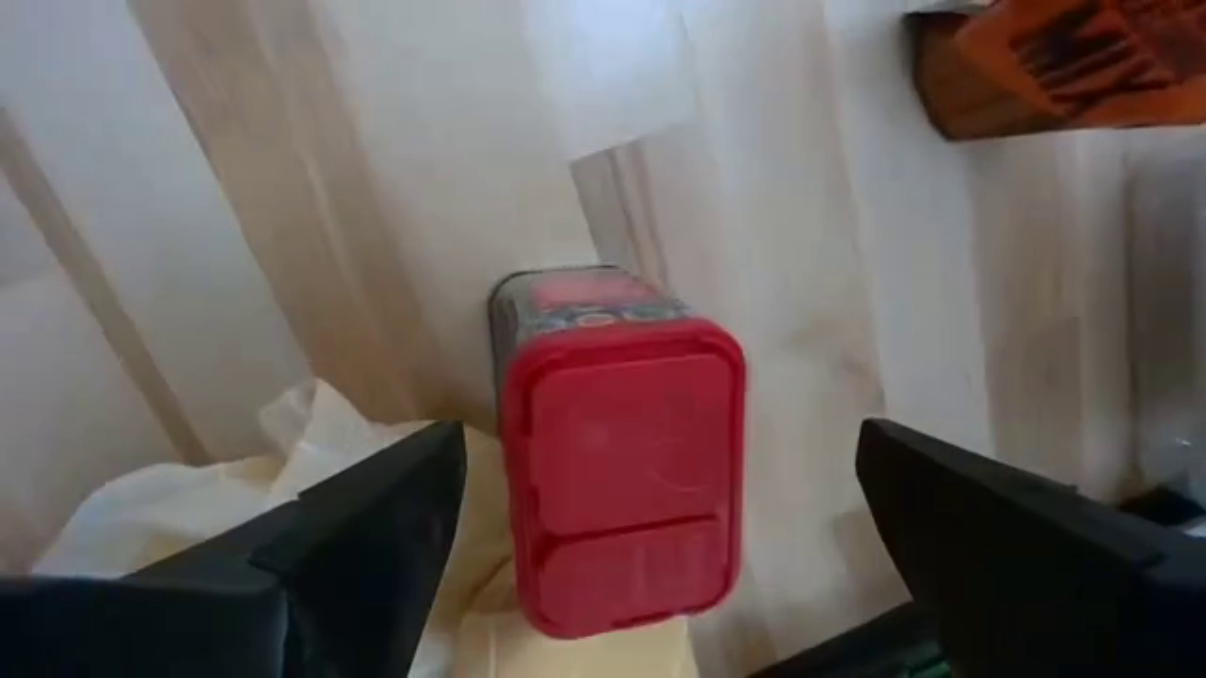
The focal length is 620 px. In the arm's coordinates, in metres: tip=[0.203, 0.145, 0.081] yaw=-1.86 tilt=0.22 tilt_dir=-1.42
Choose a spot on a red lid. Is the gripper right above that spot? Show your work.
Red lid: at (622, 469)
Going straight down, the gripper lands at: (670, 447)
Error right in the image ≈ -0.009 m
Error up in the image ≈ -0.002 m
Image right, in the arm's axes = (cos(yaw), sin(yaw)) = (cos(-1.86), sin(-1.86)) = (-0.285, -0.958)
Image up, in the arm's axes = (-sin(yaw), cos(yaw)) = (0.958, -0.285)
Move = error right × image right + error up × image up = -0.009 × (-0.285, -0.958) + (-0.002) × (0.958, -0.285) = (0.001, 0.009) m
Goal = tip + move = (0.203, 0.145) + (0.001, 0.009) = (0.204, 0.154) m
Distance to move = √(0.001² + 0.009²) = 0.009 m
Lined up (within 0.02 m)? 0.009 < 0.02, so yes
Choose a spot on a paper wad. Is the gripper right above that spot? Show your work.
Paper wad: at (170, 537)
Going straight down, the gripper lands at: (670, 447)
Error right in the image ≈ -0.102 m
Error up in the image ≈ -0.030 m
Image right, in the arm's axes = (cos(yaw), sin(yaw)) = (cos(-1.86), sin(-1.86)) = (-0.285, -0.958)
Image up, in the arm's axes = (-sin(yaw), cos(yaw)) = (0.958, -0.285)
Move = error right × image right + error up × image up = -0.102 × (-0.285, -0.958) + (-0.030) × (0.958, -0.285) = (0.000, 0.106) m
Goal = tip + move = (0.203, 0.145) + (0.000, 0.106) = (0.203, 0.251) m
Distance to move = √(0.000² + 0.106²) = 0.106 m
Lined up (within 0.02 m)? 0.106 ≥ 0.02, so no
